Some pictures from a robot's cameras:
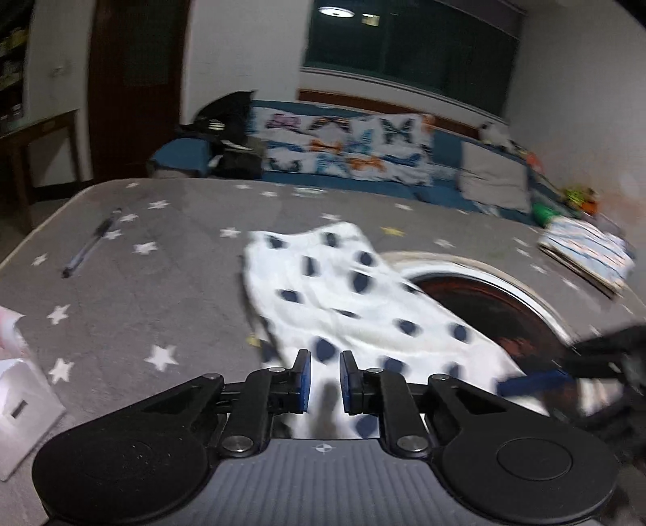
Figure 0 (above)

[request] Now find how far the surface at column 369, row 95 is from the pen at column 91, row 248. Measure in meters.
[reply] approx. 2.56 m
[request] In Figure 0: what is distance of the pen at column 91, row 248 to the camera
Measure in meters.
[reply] approx. 0.27 m
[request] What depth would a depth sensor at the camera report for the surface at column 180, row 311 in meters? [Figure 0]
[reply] approx. 0.23 m
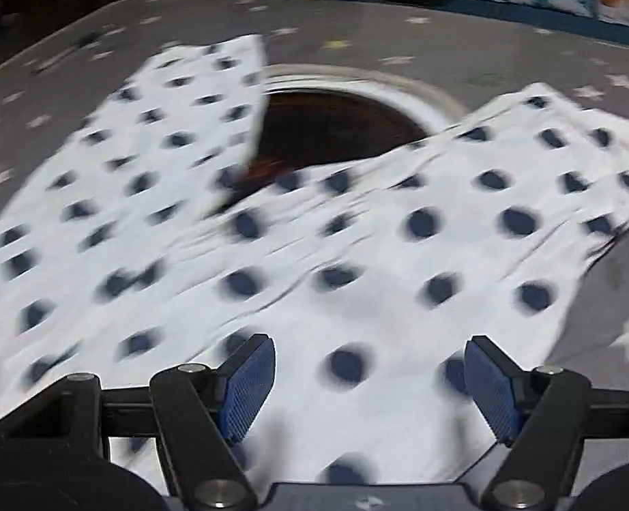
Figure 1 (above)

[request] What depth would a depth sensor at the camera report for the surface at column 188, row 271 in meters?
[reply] approx. 0.27 m
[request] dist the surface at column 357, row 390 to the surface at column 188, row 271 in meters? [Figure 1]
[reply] approx. 0.12 m
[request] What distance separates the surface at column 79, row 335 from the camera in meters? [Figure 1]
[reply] approx. 0.25 m
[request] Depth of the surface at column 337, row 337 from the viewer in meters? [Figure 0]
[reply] approx. 0.22 m
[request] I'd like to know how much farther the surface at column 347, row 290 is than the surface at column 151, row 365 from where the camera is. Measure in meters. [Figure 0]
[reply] approx. 0.09 m
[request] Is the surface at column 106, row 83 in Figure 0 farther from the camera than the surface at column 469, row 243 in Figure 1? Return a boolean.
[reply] true
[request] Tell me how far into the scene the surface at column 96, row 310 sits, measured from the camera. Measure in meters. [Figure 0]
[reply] approx. 0.21 m
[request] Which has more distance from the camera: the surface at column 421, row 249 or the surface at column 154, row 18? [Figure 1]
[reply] the surface at column 154, row 18
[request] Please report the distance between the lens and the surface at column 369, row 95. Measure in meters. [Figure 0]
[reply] approx. 2.19 m
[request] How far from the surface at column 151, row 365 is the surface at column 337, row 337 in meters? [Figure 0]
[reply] approx. 0.14 m
